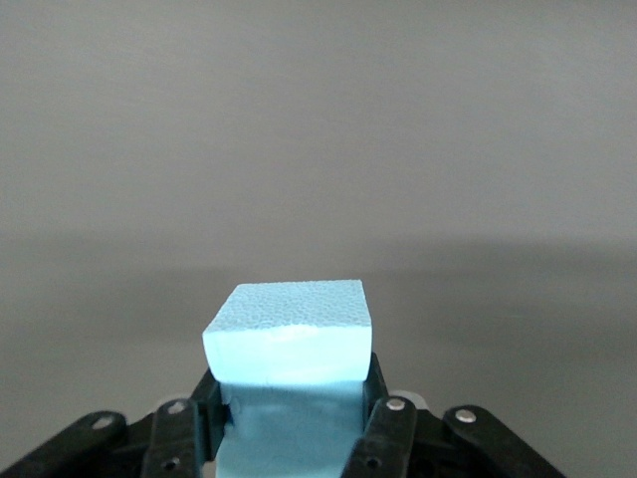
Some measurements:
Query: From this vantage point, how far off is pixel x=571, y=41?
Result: It's 325 millimeters away.
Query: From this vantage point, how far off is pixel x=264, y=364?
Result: It's 129 millimeters away.
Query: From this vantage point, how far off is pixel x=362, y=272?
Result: It's 374 millimeters away.
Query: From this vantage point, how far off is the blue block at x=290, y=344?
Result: It's 126 millimeters away.
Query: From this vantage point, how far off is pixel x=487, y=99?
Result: It's 336 millimeters away.
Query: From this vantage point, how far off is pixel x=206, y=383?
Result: It's 133 millimeters away.
